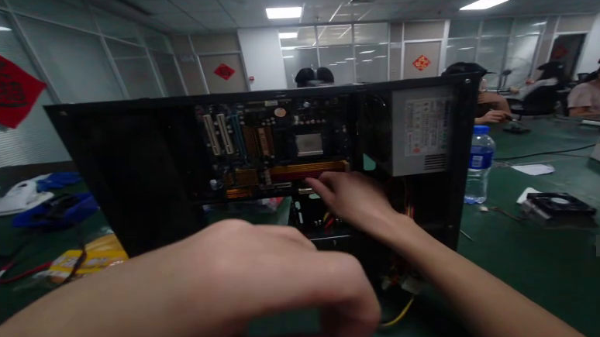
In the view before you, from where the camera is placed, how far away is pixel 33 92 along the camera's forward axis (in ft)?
8.113

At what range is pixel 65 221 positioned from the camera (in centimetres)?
58.6

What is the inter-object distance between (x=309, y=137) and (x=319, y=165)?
0.069 meters

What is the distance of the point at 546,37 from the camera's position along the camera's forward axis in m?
6.246

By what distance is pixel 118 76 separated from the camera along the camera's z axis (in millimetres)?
3541

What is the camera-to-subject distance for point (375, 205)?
298mm

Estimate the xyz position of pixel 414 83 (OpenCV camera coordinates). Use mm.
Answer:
(117, -115, 227)

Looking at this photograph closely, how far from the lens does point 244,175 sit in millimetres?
434

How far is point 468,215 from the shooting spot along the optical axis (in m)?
0.517

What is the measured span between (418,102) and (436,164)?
0.107 metres

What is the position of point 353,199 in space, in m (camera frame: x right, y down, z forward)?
(0.068, 0.050, 0.302)

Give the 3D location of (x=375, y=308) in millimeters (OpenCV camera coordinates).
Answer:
(28, 67, 94)

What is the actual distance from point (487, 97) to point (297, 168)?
1590 mm

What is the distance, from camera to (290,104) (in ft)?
1.251

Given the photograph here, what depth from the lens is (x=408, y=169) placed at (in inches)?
11.36
